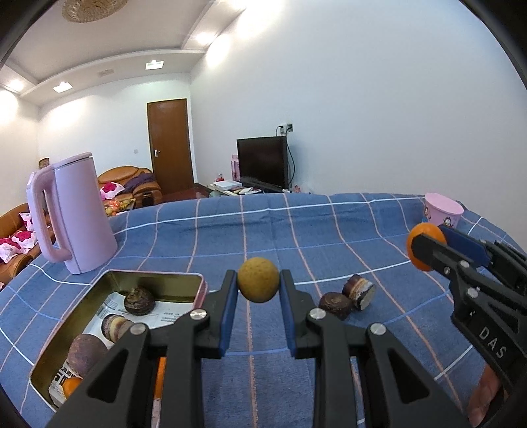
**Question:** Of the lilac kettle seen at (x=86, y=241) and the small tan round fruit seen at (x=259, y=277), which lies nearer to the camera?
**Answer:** The nearer one is the small tan round fruit.

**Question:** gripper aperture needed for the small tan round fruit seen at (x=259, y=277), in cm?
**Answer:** Something like 2.4 centimeters.

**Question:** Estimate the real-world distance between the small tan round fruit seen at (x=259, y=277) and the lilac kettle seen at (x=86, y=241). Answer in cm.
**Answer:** Around 35.6 centimeters, point to point.

